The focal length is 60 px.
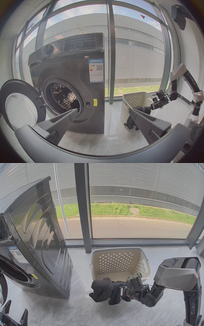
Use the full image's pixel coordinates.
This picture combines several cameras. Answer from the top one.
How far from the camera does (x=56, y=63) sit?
0.22 metres

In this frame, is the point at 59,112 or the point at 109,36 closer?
the point at 59,112

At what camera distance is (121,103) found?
96.5cm

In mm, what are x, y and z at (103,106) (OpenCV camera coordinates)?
(10, 147, 314)

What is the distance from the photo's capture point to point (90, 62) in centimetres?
23.3

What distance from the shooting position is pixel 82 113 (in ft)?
1.11

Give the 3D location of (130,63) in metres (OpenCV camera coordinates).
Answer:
(0.491, -0.310, 0.873)

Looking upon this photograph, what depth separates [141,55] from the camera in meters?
0.82

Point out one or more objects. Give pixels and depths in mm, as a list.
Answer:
- grey washing machine (69, 84): 270 mm

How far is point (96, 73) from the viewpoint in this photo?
0.25 meters

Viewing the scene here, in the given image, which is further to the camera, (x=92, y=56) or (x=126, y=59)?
(x=126, y=59)

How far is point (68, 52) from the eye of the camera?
8.11 inches

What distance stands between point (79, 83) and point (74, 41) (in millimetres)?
202

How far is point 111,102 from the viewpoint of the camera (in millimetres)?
951

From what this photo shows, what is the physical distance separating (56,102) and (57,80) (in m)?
0.28

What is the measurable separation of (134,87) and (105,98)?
2.057 ft

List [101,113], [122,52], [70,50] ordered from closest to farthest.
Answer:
[70,50]
[101,113]
[122,52]

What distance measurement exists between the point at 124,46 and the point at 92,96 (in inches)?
36.01
